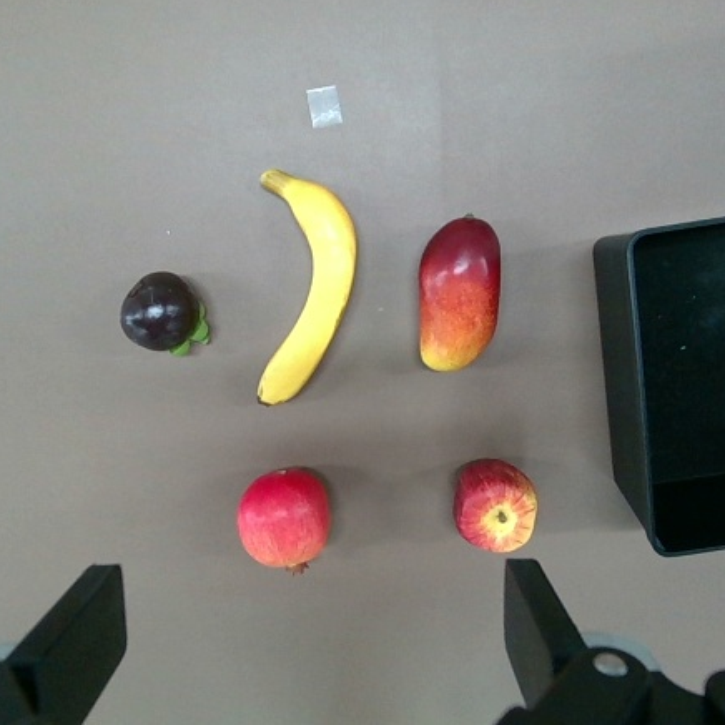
A box must be placed so both the apple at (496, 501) and the banana are to its right in the image. Which one should it sit just beside, the apple or the banana?
the banana
To push the apple off the farther of the photo's left and right edges, which side of it do I poke, left or right?
right
